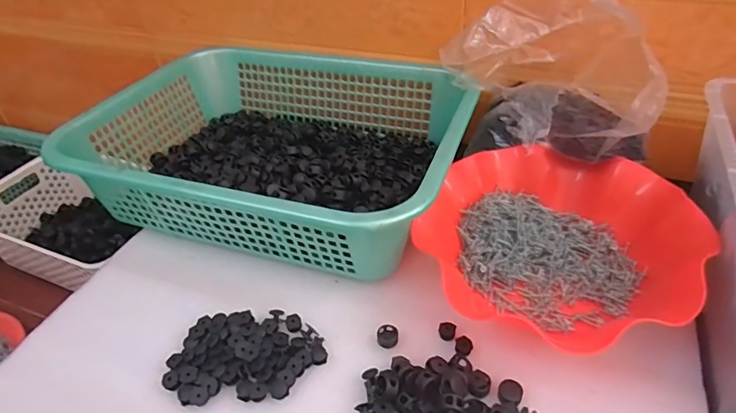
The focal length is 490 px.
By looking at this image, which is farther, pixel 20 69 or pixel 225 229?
pixel 20 69

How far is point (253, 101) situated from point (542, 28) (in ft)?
1.26

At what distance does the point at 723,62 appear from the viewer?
1.554ft

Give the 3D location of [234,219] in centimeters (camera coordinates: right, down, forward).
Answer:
(-11.9, 1.1, 43.7)

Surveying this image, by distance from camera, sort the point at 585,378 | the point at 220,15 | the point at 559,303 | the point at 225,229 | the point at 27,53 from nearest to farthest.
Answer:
the point at 585,378, the point at 559,303, the point at 225,229, the point at 220,15, the point at 27,53

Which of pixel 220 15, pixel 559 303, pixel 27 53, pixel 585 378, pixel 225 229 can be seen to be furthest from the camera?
pixel 27 53

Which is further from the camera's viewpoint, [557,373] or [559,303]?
[559,303]

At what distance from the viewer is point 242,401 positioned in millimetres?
367

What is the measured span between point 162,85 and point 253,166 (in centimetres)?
18.7

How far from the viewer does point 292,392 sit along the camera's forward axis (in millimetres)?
370

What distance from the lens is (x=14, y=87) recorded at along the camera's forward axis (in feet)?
3.43

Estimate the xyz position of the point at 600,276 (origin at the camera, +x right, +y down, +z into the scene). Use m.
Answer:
(0.199, 0.060, 0.421)

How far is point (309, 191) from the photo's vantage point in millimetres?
493

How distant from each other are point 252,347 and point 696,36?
19.48 inches

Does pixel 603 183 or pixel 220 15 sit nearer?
pixel 603 183

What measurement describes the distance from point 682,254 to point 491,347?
0.16 metres

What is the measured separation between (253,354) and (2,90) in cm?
100.4

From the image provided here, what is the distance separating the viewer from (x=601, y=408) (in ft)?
1.13

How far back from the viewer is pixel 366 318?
0.42 metres

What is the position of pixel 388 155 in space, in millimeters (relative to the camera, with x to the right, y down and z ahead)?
(24, -60, 575)

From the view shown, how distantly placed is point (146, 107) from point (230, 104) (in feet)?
0.41

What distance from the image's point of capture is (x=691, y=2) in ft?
1.49

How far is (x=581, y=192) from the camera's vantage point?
0.47 meters
